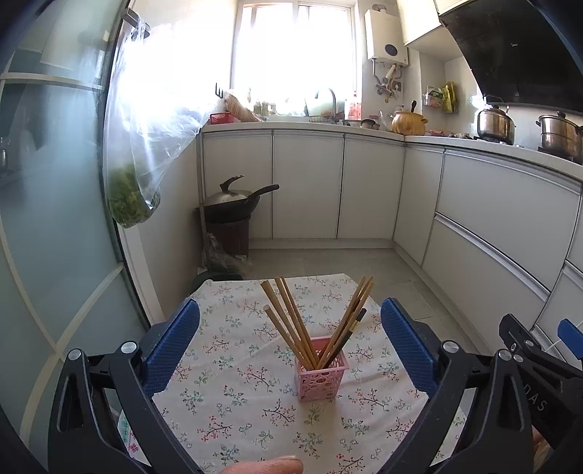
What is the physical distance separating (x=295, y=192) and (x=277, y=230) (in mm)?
261

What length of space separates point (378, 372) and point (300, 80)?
1.905 m

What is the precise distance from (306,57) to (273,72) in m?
0.314

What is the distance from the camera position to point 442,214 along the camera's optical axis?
886 mm

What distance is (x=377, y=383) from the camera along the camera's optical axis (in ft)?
1.118

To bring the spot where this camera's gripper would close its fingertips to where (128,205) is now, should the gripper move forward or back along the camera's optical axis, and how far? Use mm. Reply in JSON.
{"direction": "forward", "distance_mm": 140}

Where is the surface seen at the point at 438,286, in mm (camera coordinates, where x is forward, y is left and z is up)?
(910, -722, -234)

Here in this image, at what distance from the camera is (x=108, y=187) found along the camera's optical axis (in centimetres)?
26.0

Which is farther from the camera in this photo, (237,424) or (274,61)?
(274,61)

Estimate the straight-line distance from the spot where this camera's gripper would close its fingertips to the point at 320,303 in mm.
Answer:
465

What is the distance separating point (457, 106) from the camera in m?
1.109

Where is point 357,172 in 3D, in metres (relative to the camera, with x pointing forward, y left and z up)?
(1.230, -0.384, 0.382)

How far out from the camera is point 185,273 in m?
0.953

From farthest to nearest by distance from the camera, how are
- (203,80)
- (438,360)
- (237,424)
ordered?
(203,80) > (237,424) > (438,360)

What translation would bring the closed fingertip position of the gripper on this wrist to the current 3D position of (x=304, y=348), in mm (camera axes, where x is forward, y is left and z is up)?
(204, -21, -144)

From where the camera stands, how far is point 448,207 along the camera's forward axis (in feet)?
2.743

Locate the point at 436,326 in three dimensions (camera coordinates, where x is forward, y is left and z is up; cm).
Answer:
(77.8, -63.4, -38.3)

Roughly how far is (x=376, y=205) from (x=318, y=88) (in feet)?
2.998

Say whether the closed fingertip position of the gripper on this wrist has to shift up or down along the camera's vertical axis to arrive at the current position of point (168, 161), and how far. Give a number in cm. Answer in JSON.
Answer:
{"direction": "up", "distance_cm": 15.3}

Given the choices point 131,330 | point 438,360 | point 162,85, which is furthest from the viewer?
point 131,330

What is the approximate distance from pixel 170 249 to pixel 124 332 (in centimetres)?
49.1

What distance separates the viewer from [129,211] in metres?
0.272

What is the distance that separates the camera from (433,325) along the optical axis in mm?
785

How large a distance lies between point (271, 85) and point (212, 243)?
1.350 meters

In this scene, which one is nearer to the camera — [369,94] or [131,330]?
[131,330]

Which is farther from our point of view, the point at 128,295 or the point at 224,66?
the point at 224,66

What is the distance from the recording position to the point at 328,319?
0.507 m
